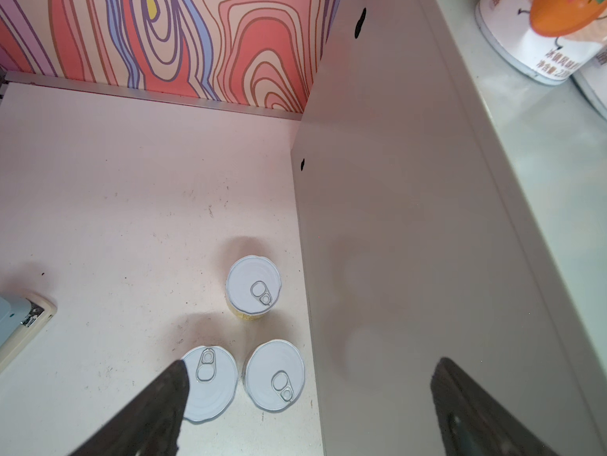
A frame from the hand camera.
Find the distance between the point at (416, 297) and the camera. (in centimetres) 17.9
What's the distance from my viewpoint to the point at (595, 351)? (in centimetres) 9.2
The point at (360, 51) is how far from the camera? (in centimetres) 25.4
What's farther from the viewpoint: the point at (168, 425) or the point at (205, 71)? point at (205, 71)
